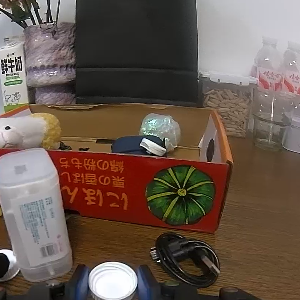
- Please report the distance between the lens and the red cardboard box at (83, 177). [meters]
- 0.236m or so.
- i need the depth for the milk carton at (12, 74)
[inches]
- It's about 23.7in away.
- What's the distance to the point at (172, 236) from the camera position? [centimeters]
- Looks like 21.4cm.
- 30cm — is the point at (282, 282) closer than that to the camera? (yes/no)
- yes
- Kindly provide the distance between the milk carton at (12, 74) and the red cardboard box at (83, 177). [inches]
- It's about 20.2in.
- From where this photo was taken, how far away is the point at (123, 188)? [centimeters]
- The point at (123, 188) sits about 23.3cm away.
